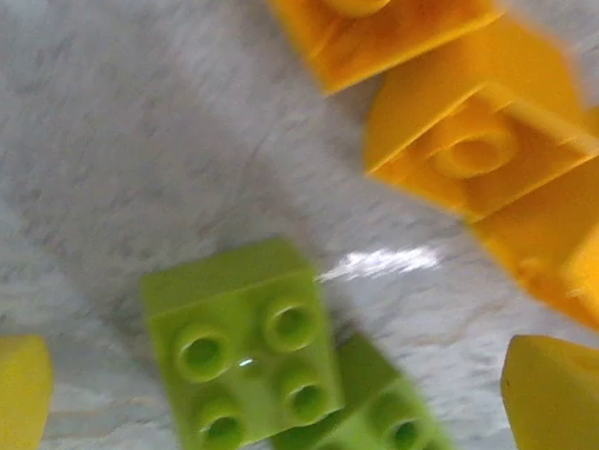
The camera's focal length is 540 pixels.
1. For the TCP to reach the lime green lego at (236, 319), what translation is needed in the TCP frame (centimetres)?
left: 0.7, then up: 0.5, then forward: 0.6
